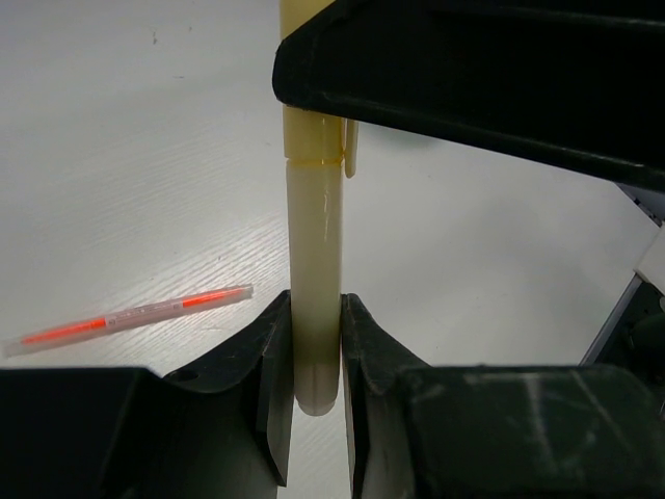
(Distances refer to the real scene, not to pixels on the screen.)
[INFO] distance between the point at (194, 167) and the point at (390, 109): 0.296 meters
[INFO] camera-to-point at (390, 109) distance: 0.083 meters
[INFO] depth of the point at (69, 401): 0.033 meters
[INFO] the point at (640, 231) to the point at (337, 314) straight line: 0.593 meters
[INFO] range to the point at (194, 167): 0.345 meters
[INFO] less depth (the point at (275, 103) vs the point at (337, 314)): the point at (337, 314)
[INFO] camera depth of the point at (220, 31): 0.444 meters
